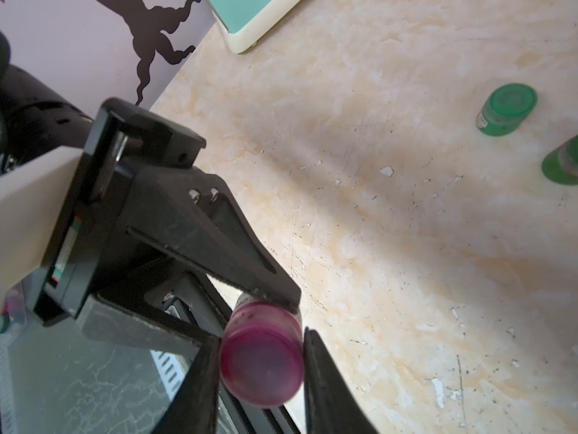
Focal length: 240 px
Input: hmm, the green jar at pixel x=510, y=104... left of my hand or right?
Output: right
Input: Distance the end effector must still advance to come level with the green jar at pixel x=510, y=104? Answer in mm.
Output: about 175 mm
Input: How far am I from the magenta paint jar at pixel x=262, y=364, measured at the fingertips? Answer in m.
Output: about 0.008 m
